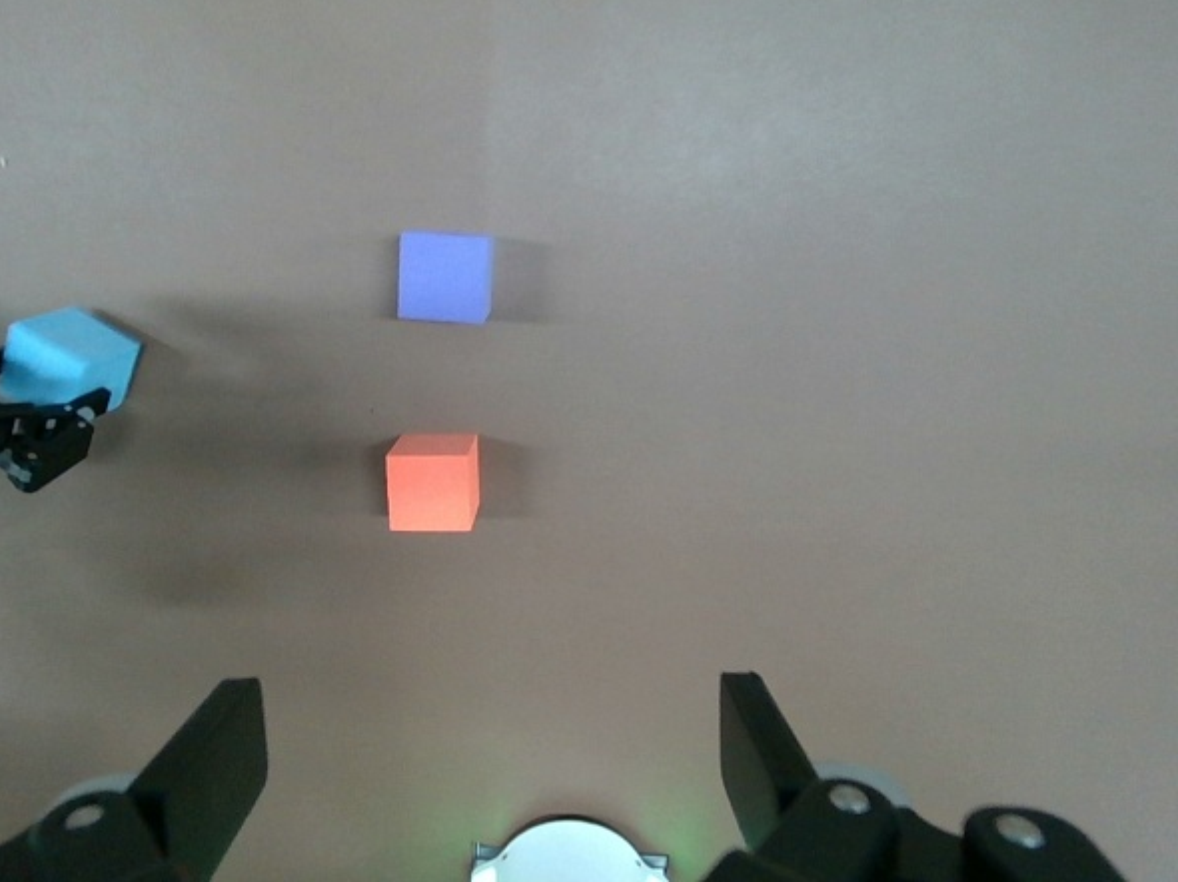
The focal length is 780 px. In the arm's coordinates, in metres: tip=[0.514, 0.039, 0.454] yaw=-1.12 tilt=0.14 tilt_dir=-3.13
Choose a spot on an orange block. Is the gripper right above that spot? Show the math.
Orange block: pixel (434, 483)
Going straight down, the gripper lands at: (558, 343)
Gap right in the picture ≈ -0.091 m
Gap up in the picture ≈ -0.097 m
Picture right, in the arm's axes = (cos(yaw), sin(yaw)) = (cos(-1.12), sin(-1.12)) = (0.436, -0.900)
Picture up, in the arm's axes = (-sin(yaw), cos(yaw)) = (0.900, 0.436)
Move = gap right * picture right + gap up * picture up = -0.091 * (0.436, -0.900) + (-0.097) * (0.900, 0.436) = (-0.127, 0.040) m
Target = tip + move = (0.514, 0.039) + (-0.127, 0.040) = (0.387, 0.079) m
Length of the move = sqrt((-0.127)^2 + 0.040^2) = 0.133 m
Lined up (within 0.02 m)? 0.133 >= 0.02, so no
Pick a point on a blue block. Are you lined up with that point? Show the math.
Blue block: pixel (444, 268)
Going straight down, the gripper lands at: (558, 343)
Gap right in the picture ≈ -0.078 m
Gap up in the picture ≈ 0.062 m
Picture right, in the arm's axes = (cos(yaw), sin(yaw)) = (cos(-1.12), sin(-1.12)) = (0.436, -0.900)
Picture up, in the arm's axes = (-sin(yaw), cos(yaw)) = (0.900, 0.436)
Move = gap right * picture right + gap up * picture up = -0.078 * (0.436, -0.900) + 0.062 * (0.900, 0.436) = (0.022, 0.097) m
Target = tip + move = (0.514, 0.039) + (0.022, 0.097) = (0.536, 0.136) m
Length of the move = sqrt(0.022^2 + 0.097^2) = 0.099 m
Lined up (within 0.02 m)? 0.099 >= 0.02, so no
